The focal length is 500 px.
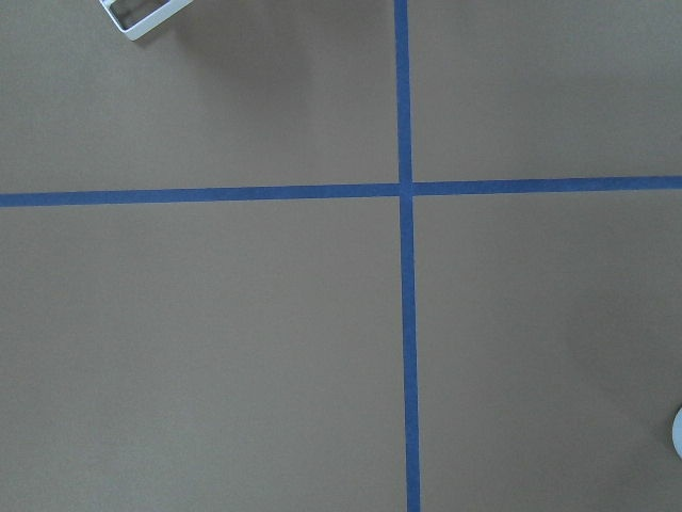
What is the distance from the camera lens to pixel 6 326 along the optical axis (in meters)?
0.387

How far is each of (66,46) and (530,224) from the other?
1.250ft

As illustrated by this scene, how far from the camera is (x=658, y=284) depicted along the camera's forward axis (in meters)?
0.369

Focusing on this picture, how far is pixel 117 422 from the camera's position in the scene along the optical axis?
0.385 metres

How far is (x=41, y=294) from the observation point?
386 millimetres

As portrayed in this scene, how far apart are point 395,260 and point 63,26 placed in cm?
31.5

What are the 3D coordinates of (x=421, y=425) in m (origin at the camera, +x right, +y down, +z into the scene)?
(0.061, 0.126, 0.376)

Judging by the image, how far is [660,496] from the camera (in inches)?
14.58

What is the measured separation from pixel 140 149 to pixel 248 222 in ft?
0.332

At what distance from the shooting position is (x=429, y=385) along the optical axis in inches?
14.79

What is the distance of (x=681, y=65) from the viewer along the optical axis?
366mm

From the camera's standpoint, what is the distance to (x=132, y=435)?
0.385 metres

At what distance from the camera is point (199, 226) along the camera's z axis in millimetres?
381

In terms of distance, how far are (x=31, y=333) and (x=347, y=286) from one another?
251 mm

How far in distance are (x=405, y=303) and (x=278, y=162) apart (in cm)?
14.4

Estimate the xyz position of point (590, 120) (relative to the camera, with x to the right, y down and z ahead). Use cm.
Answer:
(18.6, -10.3, 36.9)

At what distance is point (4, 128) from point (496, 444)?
0.450m

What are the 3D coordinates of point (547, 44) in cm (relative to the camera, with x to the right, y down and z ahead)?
(15.4, -16.0, 37.0)
